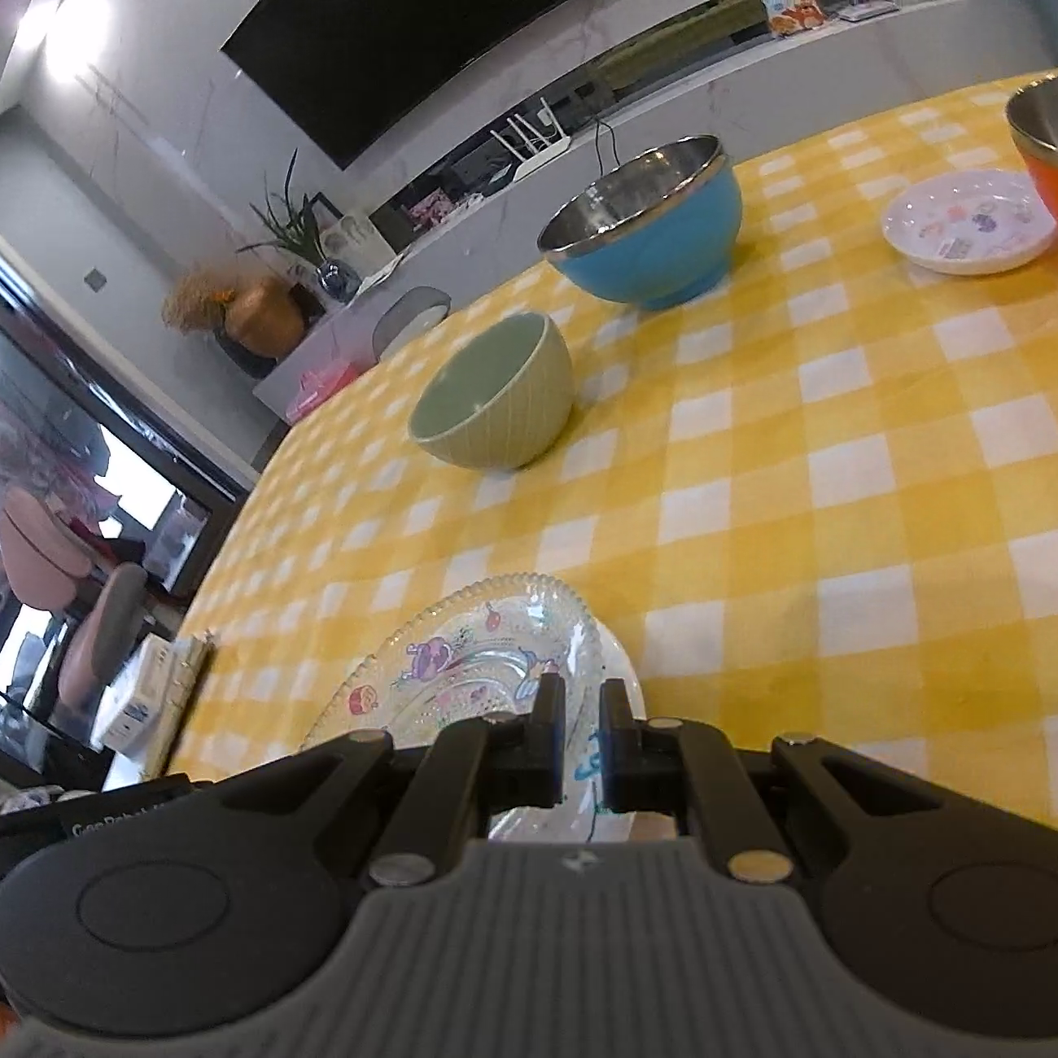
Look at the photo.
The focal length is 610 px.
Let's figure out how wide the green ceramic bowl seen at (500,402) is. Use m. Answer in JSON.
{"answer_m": 0.084}
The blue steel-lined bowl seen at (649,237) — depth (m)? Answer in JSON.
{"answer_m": 0.273}
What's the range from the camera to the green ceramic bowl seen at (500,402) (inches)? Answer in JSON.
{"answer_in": 10.6}
